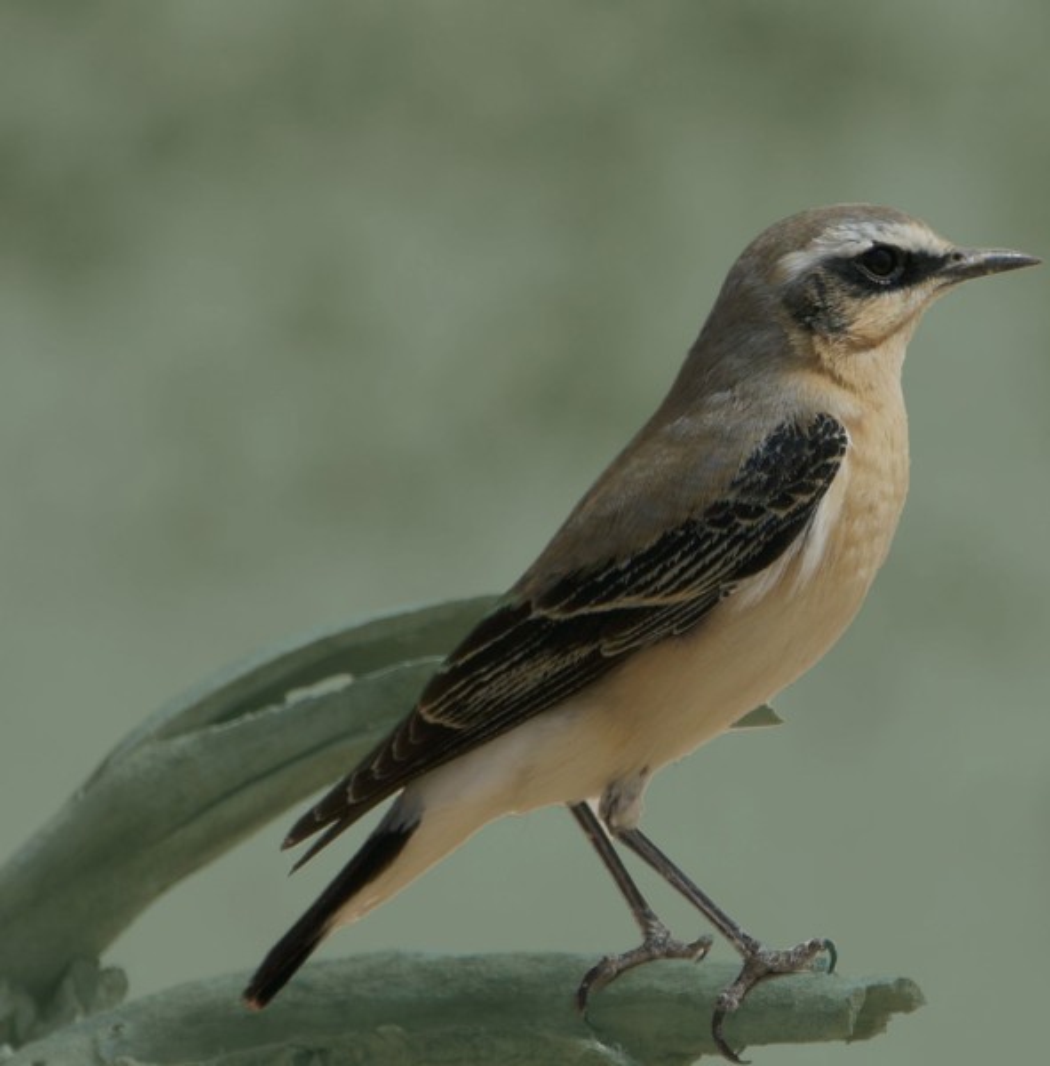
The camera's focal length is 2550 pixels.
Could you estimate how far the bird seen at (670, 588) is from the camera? 34.4 cm
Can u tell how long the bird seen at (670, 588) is 13.8 cm
